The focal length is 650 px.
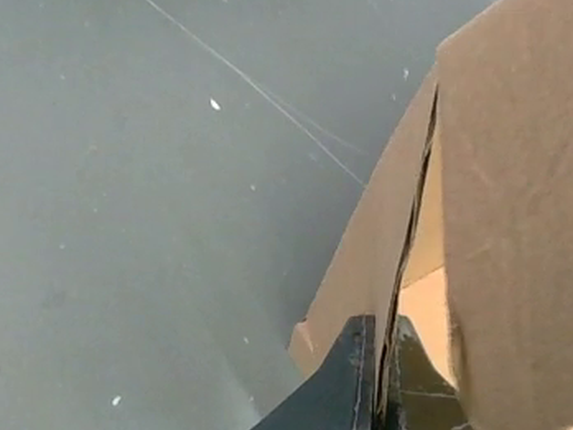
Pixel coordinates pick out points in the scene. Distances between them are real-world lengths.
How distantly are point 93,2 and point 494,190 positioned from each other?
340mm

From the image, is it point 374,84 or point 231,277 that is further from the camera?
point 374,84

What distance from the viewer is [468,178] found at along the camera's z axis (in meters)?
0.086

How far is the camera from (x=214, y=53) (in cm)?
37.0

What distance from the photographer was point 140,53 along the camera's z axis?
1.199 ft

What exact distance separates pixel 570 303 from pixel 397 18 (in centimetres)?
35.1

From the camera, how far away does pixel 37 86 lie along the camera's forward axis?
13.86 inches

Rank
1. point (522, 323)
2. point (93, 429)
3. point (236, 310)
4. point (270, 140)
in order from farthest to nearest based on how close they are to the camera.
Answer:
1. point (270, 140)
2. point (236, 310)
3. point (93, 429)
4. point (522, 323)

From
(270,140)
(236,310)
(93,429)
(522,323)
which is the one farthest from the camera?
(270,140)

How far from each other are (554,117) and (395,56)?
318mm

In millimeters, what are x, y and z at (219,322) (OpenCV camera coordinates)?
(-31, 52, 315)

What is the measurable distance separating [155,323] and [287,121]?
129 millimetres

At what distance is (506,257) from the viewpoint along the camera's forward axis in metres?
0.077

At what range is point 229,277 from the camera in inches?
12.73

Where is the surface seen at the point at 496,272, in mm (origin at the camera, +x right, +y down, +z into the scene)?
(26, 7, 78)

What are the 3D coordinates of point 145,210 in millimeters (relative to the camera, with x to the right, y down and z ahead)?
(-69, -2, 332)

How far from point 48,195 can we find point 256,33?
144mm

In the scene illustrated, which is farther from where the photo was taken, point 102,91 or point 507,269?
point 102,91

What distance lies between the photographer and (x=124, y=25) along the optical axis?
1.217ft

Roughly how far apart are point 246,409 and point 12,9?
0.244 m

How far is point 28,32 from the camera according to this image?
1.191 feet

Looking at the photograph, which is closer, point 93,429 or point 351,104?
point 93,429

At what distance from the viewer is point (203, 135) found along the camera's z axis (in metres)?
0.351
